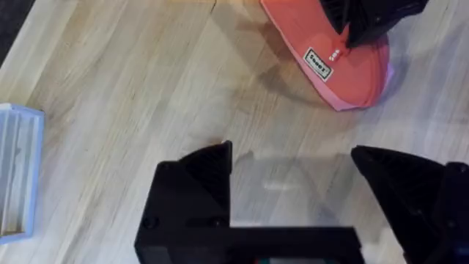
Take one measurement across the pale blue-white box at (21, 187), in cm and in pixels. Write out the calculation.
Real size ≈ 18.2 cm
Opposite edges: (21, 105), (21, 238)
Size in pixels = 238 - 105 = 133 px
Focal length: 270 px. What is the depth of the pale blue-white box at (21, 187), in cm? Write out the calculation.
Distance = focal length × real size / size in pixels = 270 × 18.2 / 133 = 36.9 cm
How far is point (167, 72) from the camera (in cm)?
37.6
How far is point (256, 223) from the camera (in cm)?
31.0
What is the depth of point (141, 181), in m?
0.352
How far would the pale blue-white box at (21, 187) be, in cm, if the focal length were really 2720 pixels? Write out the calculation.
Distance = focal length × real size / size in pixels = 2720 × 18.2 / 133 = 372.2 cm
